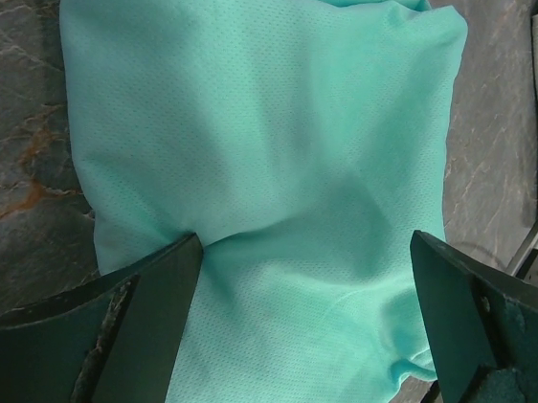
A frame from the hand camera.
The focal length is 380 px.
From the lens, the mint cloth at pixel (259,108) is about 0.131 m away.
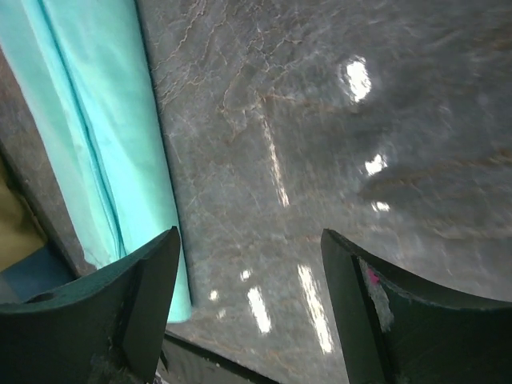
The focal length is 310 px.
From the lens, the mint cloth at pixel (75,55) is about 0.210 m away.
